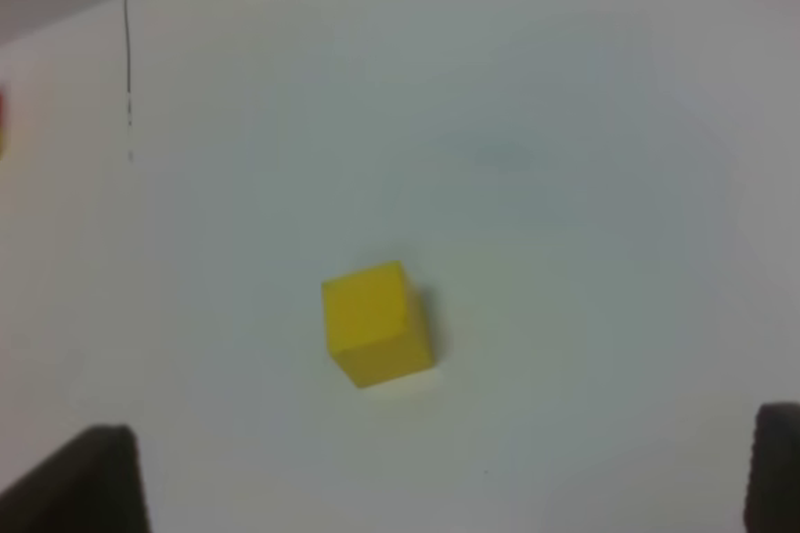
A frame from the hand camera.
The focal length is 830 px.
> How close are the fingertips to the yellow cube, distance-wise? Give it in cm. Just the number.
26.9
